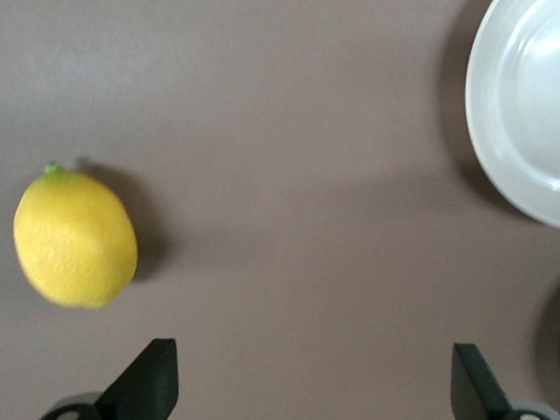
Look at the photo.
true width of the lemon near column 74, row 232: 7.9 centimetres.
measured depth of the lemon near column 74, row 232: 26.8 centimetres.
